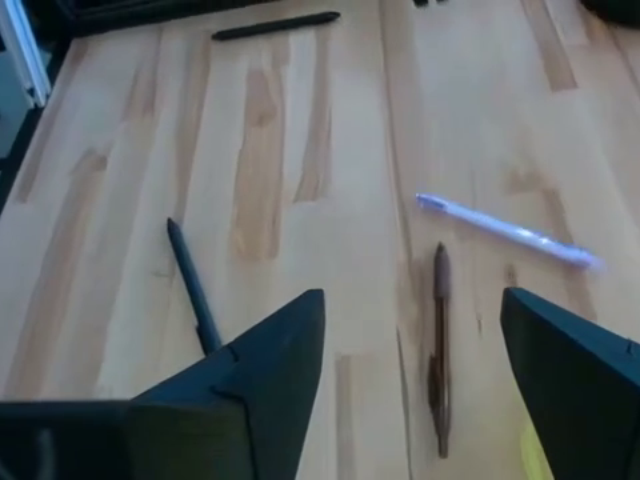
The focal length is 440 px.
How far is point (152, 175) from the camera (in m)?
0.40
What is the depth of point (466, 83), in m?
0.39
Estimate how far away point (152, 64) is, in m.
0.47
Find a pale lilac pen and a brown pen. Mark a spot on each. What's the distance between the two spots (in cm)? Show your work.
Pale lilac pen: pixel (566, 252), depth ≈ 30.1 cm
Brown pen: pixel (439, 362), depth ≈ 28.4 cm
Difference in the image plane ≈ 11.5 cm
Depth difference = 30.1 - 28.4 = 1.7 cm
Straight-line distance = √(difference in the image plane² + depth difference²) = √(11.5² + 1.7²) = 11.6 cm
